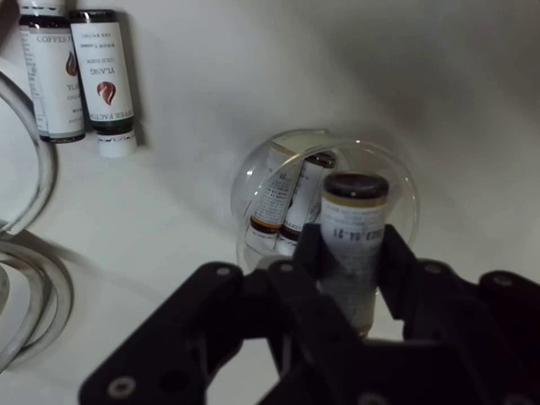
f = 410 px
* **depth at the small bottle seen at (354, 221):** 0.151 m.
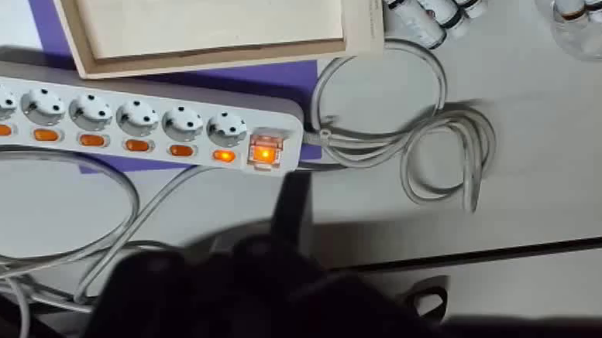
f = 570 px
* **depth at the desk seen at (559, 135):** 0.622 m.
